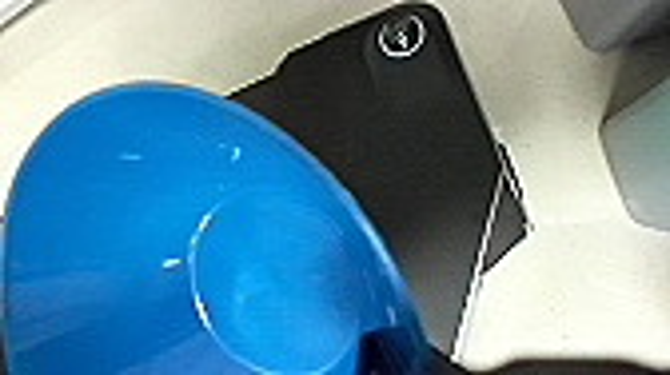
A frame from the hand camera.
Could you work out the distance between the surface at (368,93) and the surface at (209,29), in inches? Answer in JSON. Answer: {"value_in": 23.2}
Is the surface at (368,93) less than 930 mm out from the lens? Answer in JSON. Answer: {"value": true}
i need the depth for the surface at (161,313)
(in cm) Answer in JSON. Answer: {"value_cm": 18.1}
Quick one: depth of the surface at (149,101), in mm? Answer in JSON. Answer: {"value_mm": 135}
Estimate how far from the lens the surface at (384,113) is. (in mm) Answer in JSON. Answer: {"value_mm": 421}
